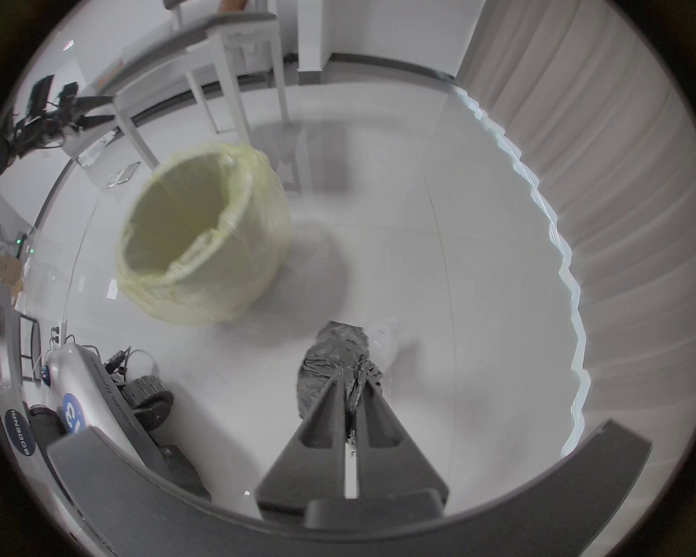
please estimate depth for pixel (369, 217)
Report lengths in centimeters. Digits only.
48.4
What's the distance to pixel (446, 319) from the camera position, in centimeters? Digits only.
41.6
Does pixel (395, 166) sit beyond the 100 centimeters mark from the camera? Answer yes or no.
no
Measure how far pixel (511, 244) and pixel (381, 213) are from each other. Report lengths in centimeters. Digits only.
47.6
